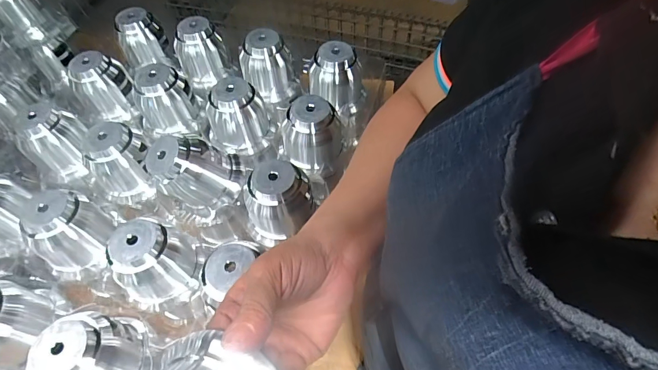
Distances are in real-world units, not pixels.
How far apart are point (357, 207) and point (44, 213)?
13.20 inches

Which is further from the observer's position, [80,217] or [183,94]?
[183,94]

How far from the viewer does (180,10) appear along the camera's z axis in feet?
6.448

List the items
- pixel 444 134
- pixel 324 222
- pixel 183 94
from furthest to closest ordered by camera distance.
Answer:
pixel 183 94 > pixel 324 222 > pixel 444 134

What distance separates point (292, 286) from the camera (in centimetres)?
23.2

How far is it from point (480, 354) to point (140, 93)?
49.9cm

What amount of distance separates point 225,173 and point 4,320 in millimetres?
251

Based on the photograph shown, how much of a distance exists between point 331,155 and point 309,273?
265 millimetres

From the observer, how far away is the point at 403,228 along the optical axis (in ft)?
0.762

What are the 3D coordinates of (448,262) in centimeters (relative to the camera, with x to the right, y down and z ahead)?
(6.3, 4.1, 20.3)

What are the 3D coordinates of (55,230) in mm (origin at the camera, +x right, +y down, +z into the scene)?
(-284, 48, 398)

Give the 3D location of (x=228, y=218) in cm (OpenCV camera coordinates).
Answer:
(-13.1, 4.4, 49.7)

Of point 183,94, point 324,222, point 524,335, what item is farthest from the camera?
point 183,94

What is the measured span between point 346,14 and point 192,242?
1.270 meters

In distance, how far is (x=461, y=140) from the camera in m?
0.209

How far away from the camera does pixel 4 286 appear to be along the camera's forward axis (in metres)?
0.374

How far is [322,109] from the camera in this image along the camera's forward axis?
0.464m

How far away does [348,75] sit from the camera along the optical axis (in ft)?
1.734

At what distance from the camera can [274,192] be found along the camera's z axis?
395 millimetres

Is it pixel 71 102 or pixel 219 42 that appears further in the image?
pixel 71 102

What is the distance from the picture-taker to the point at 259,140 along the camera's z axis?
524 mm

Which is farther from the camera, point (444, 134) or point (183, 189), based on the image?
point (183, 189)

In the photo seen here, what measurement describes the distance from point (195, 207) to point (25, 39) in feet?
1.314
